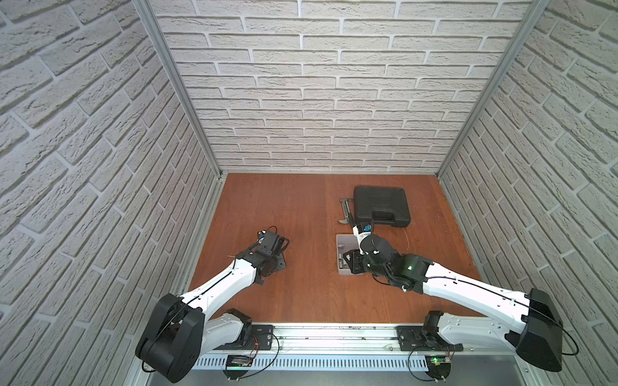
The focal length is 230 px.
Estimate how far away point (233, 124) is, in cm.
104.9
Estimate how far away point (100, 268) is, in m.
0.588
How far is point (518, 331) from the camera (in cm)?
43.4
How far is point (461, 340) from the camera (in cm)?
58.9
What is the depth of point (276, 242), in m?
0.703
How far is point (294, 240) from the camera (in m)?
0.981
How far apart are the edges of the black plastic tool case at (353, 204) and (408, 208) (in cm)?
24.1
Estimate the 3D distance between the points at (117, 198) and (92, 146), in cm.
14.7
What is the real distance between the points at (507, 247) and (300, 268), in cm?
75.4
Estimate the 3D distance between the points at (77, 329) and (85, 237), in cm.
21.1
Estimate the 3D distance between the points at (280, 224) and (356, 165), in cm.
51.4
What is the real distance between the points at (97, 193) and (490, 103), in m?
1.322
